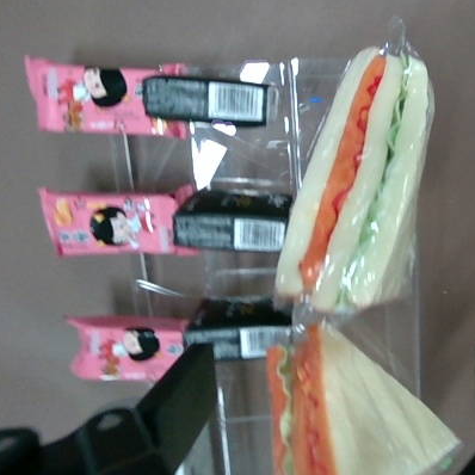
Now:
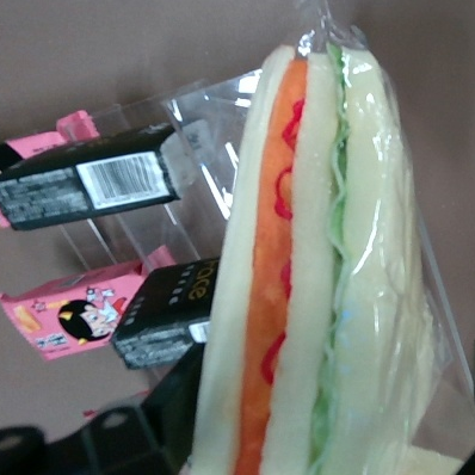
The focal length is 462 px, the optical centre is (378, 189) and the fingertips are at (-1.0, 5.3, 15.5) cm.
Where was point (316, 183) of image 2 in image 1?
[384, 115]
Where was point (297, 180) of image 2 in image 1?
[372, 112]
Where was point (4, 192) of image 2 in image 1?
[153, 86]
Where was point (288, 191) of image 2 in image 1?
[365, 116]
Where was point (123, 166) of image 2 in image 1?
[239, 92]
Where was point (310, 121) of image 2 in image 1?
[384, 86]
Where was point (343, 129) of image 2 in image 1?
[403, 94]
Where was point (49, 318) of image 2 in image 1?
[84, 215]
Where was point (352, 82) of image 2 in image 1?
[412, 73]
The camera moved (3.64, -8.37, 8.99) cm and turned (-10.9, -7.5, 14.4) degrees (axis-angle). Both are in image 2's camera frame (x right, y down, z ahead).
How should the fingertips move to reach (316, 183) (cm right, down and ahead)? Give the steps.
Same point in image 1: (384, 115)
Lens distortion: small
Without the rotation = (384, 115) rotated by (10.9, 7.5, -14.4) degrees = (415, 14)
Disparity in y = 14 - 183 = -169 px
Pixels from centre = 14 - 189 = -175 px
Depth = (focal length × move down - pixels from centre × move ahead) / disparity = (462 × (-8.37) - (-175) × 8.99) / (-169) = (-3866.94 - (-1573.25)) / (-169) = -2293.69 / (-169) = 13.6 cm
Right of the camera = (x - centre x) × depth / focal length = (316 - 378) × 13.6 / 462 = -1.8 cm
Down from the camera = (y - centre y) × depth / focal length = (183 - 189) × 13.6 / 462 = -0.2 cm
Offset = (right, down, depth) - fingertips = (-1.8, -0.2, 13.6) - (-1.0, 5.3, 15.5) = (-0.8, -5.5, -1.9) cm
Would closing now pinch that exact spot? no
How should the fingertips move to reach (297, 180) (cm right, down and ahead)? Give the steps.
Same point in image 1: (372, 112)
Lens distortion: small
Without the rotation = (372, 112) rotated by (10.9, 7.5, -14.4) degrees = (402, 14)
Disparity in y = 14 - 180 = -166 px
Pixels from centre = 14 - 189 = -175 px
Depth = (focal length × move down - pixels from centre × move ahead) / disparity = (462 × (-8.37) - (-175) × 8.99) / (-166) = (-3866.94 - (-1573.25)) / (-166) = -2293.69 / (-166) = 13.8 cm
Right of the camera = (x - centre x) × depth / focal length = (297 - 378) × 13.8 / 462 = -2.4 cm
Down from the camera = (y - centre y) × depth / focal length = (180 - 189) × 13.8 / 462 = -0.3 cm
Offset = (right, down, depth) - fingertips = (-2.4, -0.3, 13.8) - (-1.0, 5.3, 15.5) = (-1.4, -5.6, -1.7) cm
Would closing now pinch that exact spot? no
